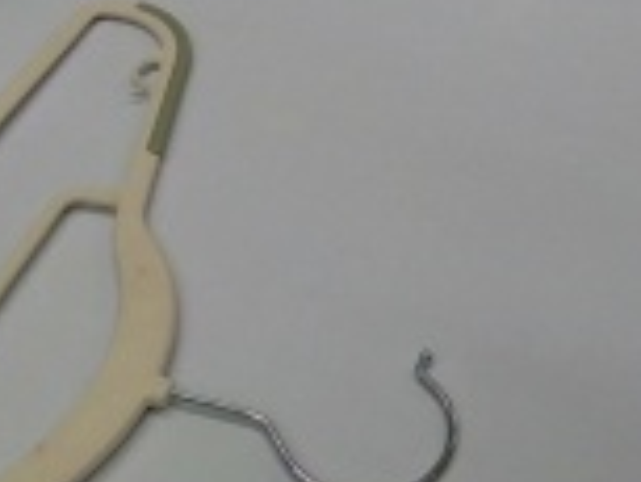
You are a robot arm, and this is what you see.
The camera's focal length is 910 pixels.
Query: Say the depth of the spot at (6, 425).
Result: 248 millimeters
Query: Answer this for the image: the spot at (152, 14) closer to the camera than the spot at (270, 329)? Return a boolean.
Result: False
Query: Along the viewing direction, how far away is the spot at (437, 52)?
Result: 374 millimeters
Query: Looking at this photo, what's the depth of the spot at (358, 362)?
Result: 258 millimeters
